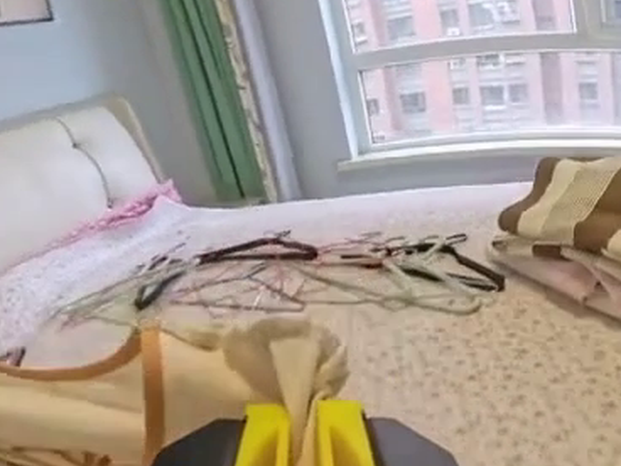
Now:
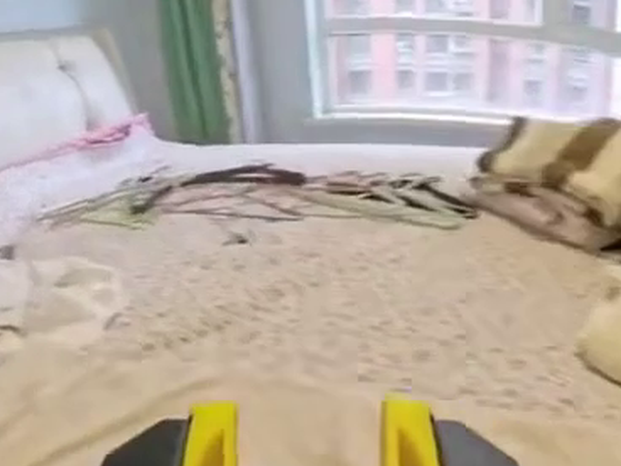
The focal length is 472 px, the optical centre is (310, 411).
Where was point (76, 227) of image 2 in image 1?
[83, 326]
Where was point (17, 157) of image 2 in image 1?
[34, 248]
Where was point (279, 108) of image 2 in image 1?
[313, 156]
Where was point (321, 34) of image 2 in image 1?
[350, 72]
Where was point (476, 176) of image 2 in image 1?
[500, 238]
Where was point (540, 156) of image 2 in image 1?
[574, 210]
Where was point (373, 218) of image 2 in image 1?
[383, 303]
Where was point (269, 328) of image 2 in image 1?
out of view
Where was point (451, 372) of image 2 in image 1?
out of view
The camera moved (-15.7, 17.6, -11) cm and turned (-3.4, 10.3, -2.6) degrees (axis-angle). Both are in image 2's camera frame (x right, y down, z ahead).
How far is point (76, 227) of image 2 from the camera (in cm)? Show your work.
Same point in image 1: (83, 326)
Lens distortion: too large to triangulate
Depth ≈ 115.6 cm
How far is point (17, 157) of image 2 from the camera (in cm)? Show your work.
Same point in image 1: (34, 248)
Lens distortion: too large to triangulate
Depth ≈ 128.1 cm
